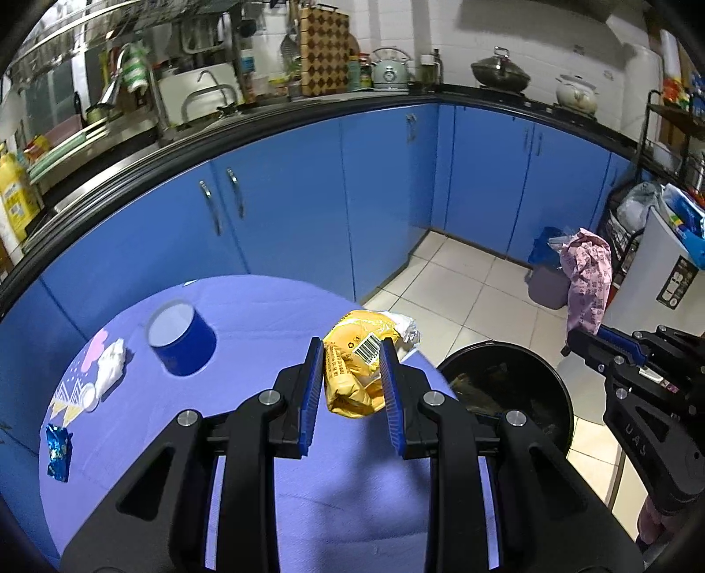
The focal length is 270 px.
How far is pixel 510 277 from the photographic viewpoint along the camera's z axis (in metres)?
1.196

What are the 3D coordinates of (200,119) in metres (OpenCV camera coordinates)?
(-0.504, -0.552, 0.685)

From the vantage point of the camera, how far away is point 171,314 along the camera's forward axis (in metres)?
0.258

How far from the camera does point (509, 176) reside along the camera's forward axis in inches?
40.23

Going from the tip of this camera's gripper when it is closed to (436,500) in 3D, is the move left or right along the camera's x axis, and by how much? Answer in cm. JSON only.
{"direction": "right", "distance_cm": 1.8}

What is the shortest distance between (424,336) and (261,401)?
98.2 centimetres

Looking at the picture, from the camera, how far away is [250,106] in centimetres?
81.2

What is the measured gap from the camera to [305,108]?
52.5 cm

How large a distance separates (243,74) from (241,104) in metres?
0.137

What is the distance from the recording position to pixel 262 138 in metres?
0.476

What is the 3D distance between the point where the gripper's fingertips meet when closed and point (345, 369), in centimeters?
1.6

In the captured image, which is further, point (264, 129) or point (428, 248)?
point (428, 248)

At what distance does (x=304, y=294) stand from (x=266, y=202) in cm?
31.0

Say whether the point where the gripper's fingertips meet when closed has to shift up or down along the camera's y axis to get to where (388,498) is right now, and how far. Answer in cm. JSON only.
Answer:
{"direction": "down", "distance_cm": 13.2}

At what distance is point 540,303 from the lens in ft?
3.443

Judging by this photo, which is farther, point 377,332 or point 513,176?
point 513,176

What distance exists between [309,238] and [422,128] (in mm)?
715

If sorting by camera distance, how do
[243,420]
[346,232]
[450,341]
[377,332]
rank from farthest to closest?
[450,341] → [346,232] → [377,332] → [243,420]

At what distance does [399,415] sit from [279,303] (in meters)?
0.281

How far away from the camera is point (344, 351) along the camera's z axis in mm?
134

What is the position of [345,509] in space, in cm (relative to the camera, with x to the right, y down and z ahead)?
(-0.5, 17.4, 15.8)

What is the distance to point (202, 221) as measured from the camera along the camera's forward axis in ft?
1.436

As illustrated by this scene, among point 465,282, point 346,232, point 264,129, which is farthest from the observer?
point 465,282

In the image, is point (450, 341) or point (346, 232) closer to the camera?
point (346, 232)

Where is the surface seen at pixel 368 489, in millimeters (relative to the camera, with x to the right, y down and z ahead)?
(13, 161, 171)

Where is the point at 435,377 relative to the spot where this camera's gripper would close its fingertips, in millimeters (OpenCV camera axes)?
(81, 54, 112)

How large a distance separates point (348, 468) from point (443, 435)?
0.169 metres
